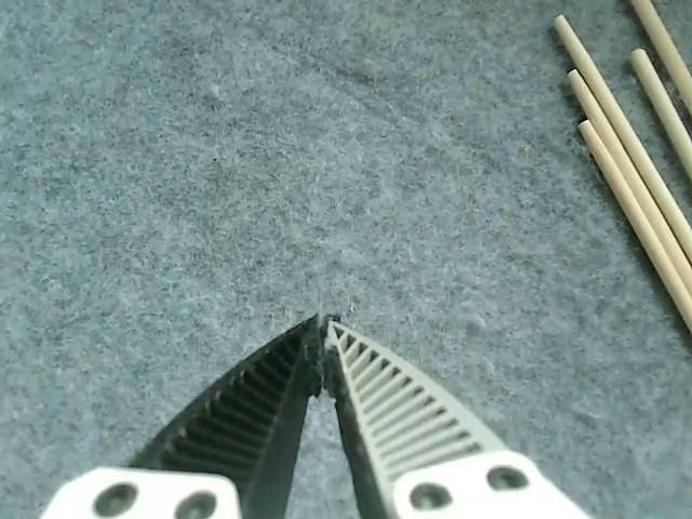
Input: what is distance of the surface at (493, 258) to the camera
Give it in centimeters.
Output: 18.0 centimeters.
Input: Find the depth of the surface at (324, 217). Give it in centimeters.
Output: 18.2 centimeters.
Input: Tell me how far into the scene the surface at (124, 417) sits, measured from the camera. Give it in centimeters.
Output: 17.3 centimeters.
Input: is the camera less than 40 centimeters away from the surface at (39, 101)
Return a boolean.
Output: True
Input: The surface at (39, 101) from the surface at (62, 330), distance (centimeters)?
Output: 8.9 centimeters.
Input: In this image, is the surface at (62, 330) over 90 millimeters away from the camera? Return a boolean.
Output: True
